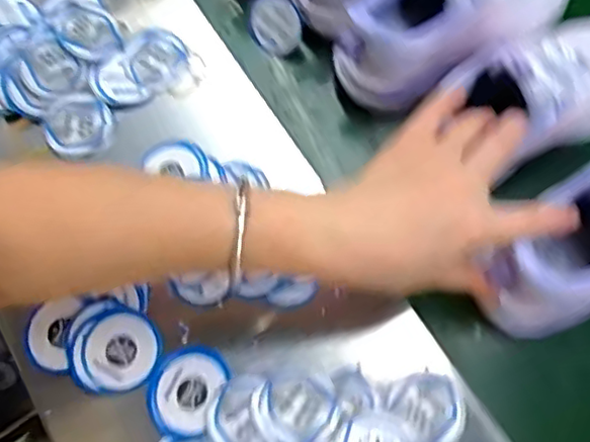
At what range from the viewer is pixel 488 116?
39.3cm

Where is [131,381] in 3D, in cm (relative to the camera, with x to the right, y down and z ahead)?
(-10.5, 10.0, 42.7)

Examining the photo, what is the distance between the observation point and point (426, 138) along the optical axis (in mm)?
375

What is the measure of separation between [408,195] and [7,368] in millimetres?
646

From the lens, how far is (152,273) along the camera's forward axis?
38.0 cm

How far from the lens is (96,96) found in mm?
478

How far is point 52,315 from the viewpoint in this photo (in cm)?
43.2

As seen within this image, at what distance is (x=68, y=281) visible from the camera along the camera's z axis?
14.62 inches

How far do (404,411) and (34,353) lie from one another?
23.8 cm

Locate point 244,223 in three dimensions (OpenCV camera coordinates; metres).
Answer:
(-0.027, -0.001, 0.349)

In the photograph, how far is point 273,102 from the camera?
50.5 centimetres

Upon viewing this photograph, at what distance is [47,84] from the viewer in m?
0.470

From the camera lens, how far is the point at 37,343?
1.407 ft

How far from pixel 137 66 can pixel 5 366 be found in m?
0.501

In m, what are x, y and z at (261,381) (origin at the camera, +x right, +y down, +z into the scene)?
(-0.021, 0.098, 0.419)

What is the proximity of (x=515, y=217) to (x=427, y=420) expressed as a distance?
14.0cm

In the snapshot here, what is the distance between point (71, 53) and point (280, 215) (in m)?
0.232
